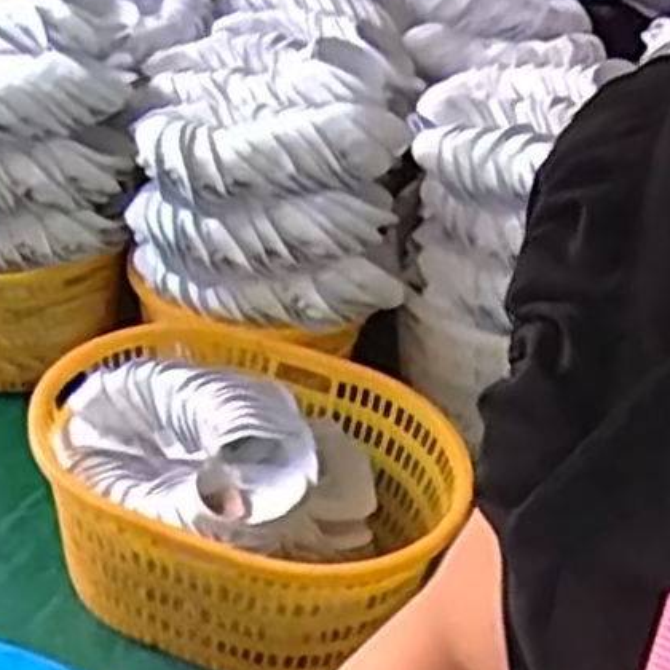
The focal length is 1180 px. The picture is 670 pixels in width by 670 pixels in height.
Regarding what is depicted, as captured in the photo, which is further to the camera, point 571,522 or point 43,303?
point 43,303

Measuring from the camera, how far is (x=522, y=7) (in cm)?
224.5

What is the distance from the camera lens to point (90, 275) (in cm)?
182.6

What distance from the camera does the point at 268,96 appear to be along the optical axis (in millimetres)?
1784

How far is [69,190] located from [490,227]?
0.64 m

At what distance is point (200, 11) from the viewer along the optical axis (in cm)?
211.8

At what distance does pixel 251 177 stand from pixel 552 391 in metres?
1.45

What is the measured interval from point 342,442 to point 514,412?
1.46 m

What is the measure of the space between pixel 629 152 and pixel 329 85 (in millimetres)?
1605

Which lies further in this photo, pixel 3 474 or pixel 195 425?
pixel 3 474

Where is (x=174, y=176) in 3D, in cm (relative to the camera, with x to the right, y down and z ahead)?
(-22.7, -22.5, 165.5)

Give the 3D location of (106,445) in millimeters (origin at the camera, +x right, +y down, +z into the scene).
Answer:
(-308, 149, 1586)

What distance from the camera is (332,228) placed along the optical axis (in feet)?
5.61

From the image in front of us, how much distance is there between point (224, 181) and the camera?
1639 mm

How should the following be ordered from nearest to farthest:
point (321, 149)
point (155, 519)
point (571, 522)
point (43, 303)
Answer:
point (571, 522) < point (155, 519) < point (321, 149) < point (43, 303)

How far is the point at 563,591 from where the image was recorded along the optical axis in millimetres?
216

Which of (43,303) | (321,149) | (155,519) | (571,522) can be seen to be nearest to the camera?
(571,522)

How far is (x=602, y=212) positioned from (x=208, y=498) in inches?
51.39

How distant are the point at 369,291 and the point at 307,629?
0.51 m

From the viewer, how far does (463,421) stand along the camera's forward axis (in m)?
1.88

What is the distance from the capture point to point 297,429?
1549 mm

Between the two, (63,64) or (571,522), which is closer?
(571,522)

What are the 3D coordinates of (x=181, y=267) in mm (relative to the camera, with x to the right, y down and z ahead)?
(-226, -99, 1723)
